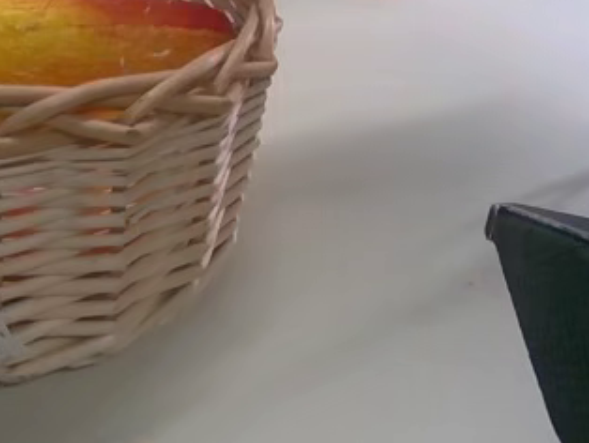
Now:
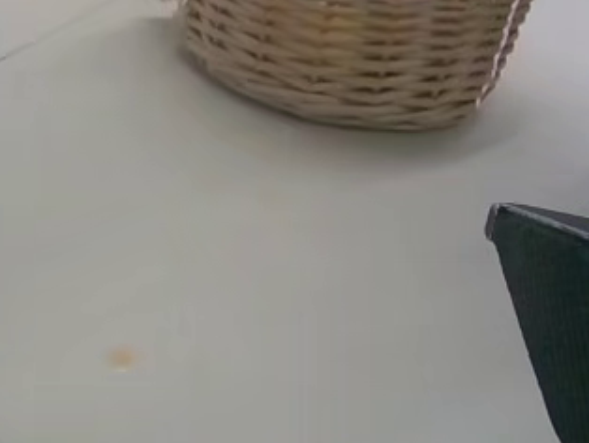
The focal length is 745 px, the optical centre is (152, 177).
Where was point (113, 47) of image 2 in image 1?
hidden
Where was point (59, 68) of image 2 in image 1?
out of view
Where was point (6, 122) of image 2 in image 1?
out of view
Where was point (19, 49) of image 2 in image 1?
out of view
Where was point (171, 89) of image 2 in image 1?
hidden
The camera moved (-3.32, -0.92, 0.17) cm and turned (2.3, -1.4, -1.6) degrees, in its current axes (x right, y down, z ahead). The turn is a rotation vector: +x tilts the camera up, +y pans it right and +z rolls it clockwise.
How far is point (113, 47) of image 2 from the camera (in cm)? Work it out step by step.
In image 1: hidden, so can't triangulate
Depth ≈ 44.8 cm
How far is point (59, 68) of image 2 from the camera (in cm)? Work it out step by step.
In image 1: out of view, so can't triangulate
Depth ≈ 42.1 cm
